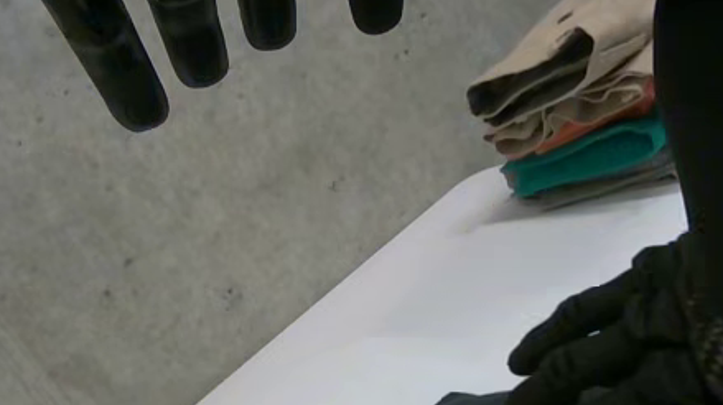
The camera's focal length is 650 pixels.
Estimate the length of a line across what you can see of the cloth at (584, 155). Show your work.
True size: about 4.0 cm
Edge pixels: (579, 139), (593, 177)
Size in the image = sqrt((593 - 579)^2 + (177 - 139)^2) = 40 px
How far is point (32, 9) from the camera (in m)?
0.636
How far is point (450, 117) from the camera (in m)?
1.000
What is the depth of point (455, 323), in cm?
55.4
